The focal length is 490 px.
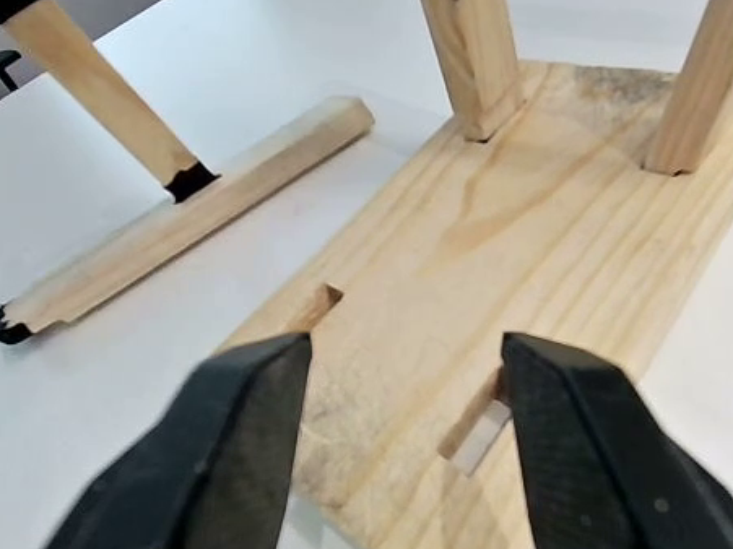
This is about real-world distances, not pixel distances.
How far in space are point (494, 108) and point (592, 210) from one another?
7.6 centimetres

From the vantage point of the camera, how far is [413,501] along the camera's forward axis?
0.132 m

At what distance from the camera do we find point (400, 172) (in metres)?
0.242

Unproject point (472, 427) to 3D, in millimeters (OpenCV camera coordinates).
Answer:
(33, 47, 147)

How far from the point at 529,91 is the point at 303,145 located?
0.130 metres

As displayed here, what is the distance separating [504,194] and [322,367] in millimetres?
105

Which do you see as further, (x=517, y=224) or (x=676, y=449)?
(x=517, y=224)

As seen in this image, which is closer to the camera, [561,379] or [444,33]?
[561,379]

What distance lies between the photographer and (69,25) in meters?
0.239

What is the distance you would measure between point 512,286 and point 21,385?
0.251 meters

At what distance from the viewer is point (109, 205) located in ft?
1.201

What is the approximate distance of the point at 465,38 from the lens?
216 millimetres

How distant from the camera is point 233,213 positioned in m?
0.299

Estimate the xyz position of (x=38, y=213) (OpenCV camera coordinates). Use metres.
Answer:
(-0.244, -0.044, 0.389)

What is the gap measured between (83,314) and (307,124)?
0.563 feet

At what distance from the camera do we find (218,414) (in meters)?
0.065

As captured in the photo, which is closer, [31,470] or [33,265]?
[31,470]

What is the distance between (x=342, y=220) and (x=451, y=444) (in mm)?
157

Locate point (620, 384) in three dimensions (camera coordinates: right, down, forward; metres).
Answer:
(0.036, 0.016, 0.067)

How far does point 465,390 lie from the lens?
5.94 inches

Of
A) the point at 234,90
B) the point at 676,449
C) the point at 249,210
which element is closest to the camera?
the point at 676,449

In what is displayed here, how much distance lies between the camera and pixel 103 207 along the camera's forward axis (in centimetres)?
36.7

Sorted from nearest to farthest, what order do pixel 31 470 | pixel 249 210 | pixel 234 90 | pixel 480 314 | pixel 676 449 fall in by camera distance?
pixel 676 449
pixel 480 314
pixel 31 470
pixel 249 210
pixel 234 90
